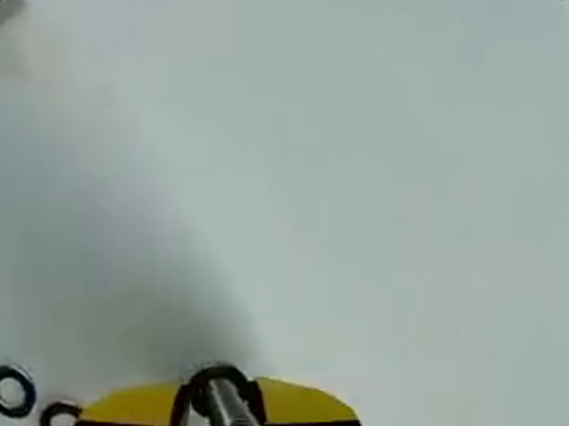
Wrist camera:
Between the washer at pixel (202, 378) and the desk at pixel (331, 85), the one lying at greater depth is the desk.
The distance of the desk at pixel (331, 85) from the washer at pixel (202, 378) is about 125 millimeters.
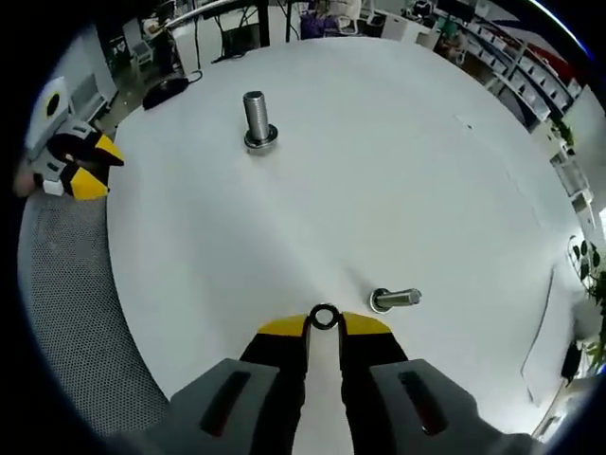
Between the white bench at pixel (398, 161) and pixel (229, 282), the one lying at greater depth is the white bench at pixel (398, 161).
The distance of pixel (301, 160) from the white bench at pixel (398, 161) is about 110 millimeters.
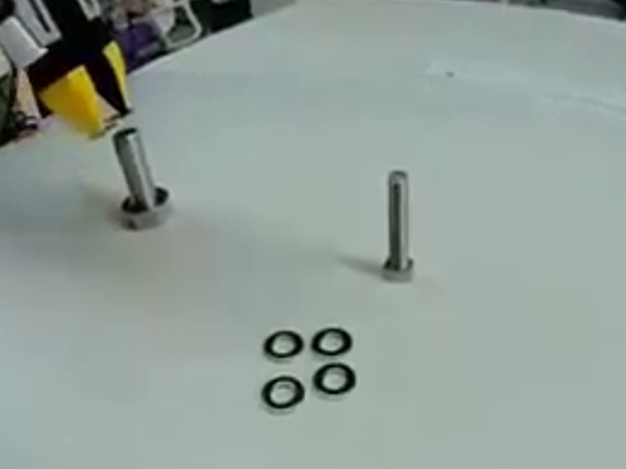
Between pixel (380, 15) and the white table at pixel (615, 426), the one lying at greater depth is pixel (380, 15).
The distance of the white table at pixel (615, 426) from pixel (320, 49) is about 640 millimeters.
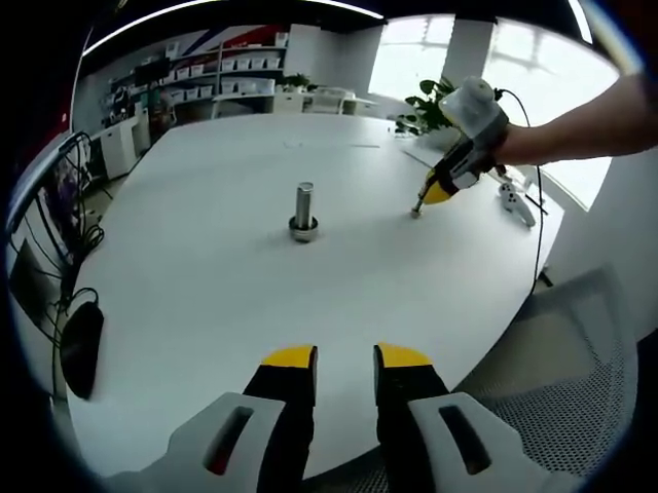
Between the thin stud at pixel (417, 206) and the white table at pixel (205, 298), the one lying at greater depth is the thin stud.
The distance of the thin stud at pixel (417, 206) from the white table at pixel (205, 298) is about 332 millimeters.
